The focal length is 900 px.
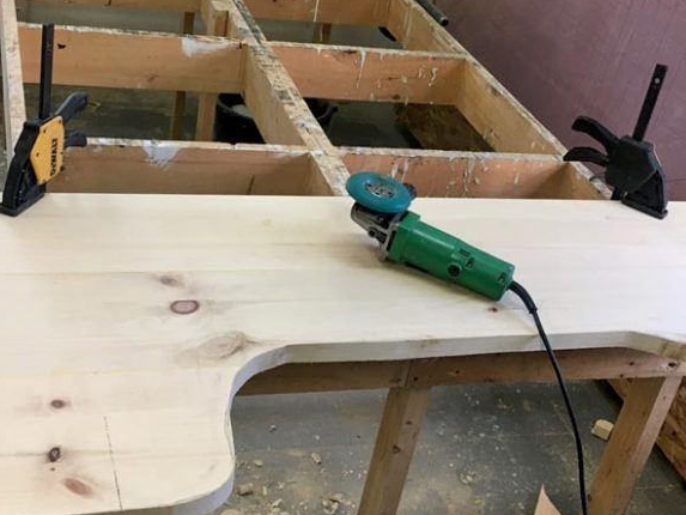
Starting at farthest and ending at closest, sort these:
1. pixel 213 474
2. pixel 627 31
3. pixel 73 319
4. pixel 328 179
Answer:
pixel 627 31, pixel 328 179, pixel 73 319, pixel 213 474

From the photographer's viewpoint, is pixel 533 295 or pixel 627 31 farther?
pixel 627 31

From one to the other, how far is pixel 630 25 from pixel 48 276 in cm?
200

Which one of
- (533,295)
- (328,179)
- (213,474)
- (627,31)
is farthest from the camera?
(627,31)

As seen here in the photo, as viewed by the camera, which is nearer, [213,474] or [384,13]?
[213,474]

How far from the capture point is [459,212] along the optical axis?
1.58 metres

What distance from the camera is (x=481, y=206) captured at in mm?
1619

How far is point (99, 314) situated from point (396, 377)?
47 cm

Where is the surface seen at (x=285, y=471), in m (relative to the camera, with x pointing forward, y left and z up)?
(2.22, 0.14, -0.52)

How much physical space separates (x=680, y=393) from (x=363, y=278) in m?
1.40

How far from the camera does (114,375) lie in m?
1.08

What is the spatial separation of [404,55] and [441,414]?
0.98m

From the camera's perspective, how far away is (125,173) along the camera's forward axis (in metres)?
1.71

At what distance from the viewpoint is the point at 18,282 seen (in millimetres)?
1207

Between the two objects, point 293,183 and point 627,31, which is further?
point 627,31

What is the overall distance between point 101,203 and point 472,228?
61cm

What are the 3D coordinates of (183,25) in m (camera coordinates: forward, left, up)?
(3.11, 0.55, 0.80)

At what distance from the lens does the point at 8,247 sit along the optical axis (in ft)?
4.17

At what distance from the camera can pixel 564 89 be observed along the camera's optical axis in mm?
2921

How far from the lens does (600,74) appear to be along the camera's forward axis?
2.76 m

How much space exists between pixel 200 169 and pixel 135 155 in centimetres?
12

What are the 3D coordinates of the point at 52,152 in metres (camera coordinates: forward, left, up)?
(1.37, 0.44, 0.16)

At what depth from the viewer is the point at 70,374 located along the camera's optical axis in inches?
42.3
